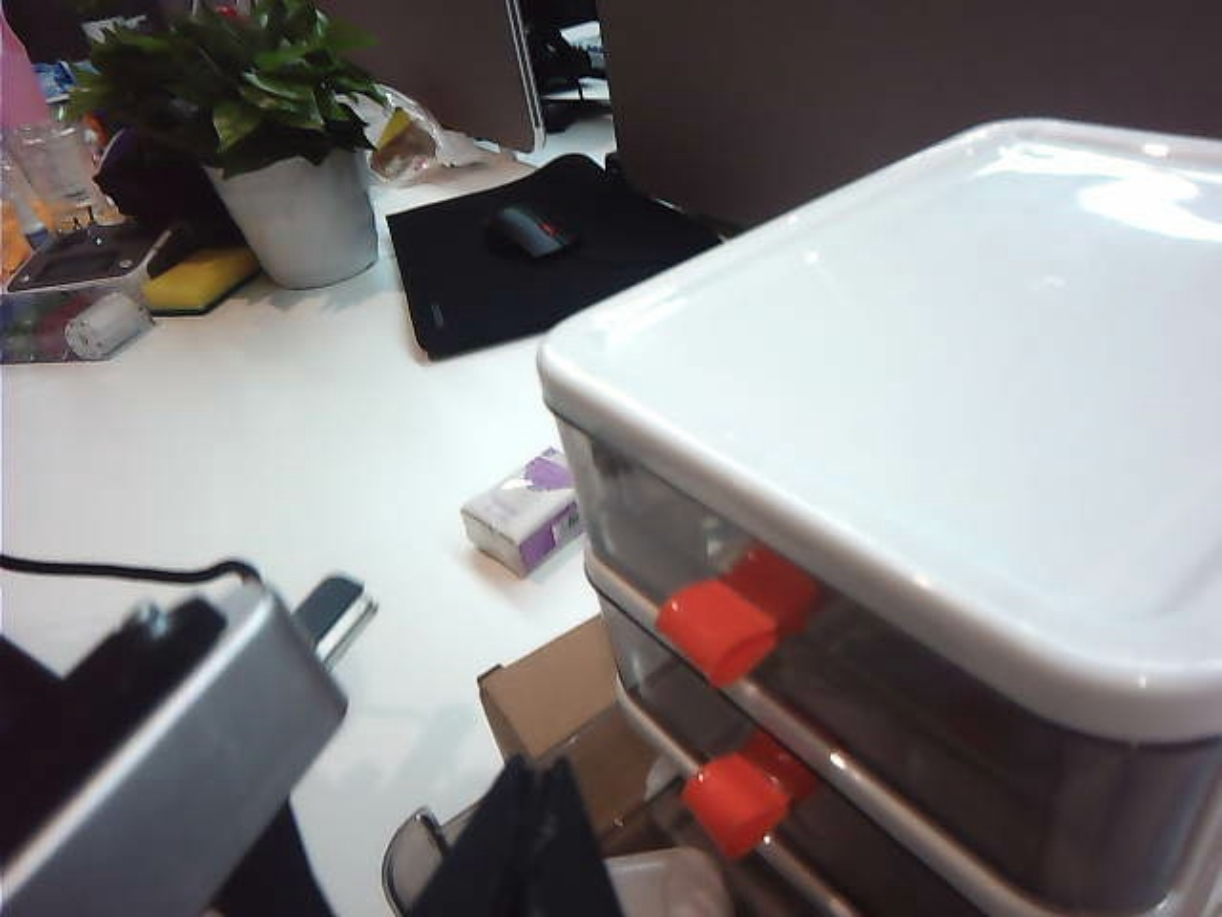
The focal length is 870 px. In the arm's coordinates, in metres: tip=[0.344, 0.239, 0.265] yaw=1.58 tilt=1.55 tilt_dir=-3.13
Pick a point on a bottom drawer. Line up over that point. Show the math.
Bottom drawer: pixel (846, 864)
Spot straight below the gripper: (540, 793)
Error right in the picture ≈ 0.042 m
Error up in the picture ≈ 0.040 m (measured in the arm's xy plane; from this camera angle, the point appears below the landing spot)
Picture right, in the arm's axes = (cos(yaw), sin(yaw)) = (cos(1.58), sin(1.58)) = (-0.009, 1.000)
Picture up, in the arm's axes = (-sin(yaw), cos(yaw)) = (-1.000, -0.009)
Move = error right * picture right + error up * picture up = 0.042 * (-0.009, 1.000) + 0.040 * (-1.000, -0.009) = (-0.040, 0.042) m
Target = tip + move = (0.344, 0.239) + (-0.040, 0.042) = (0.304, 0.281) m
Length of the move = sqrt((-0.040)^2 + 0.042^2) = 0.058 m
Lined up to begin with (within 0.02 m)? 0.058 >= 0.02, so no
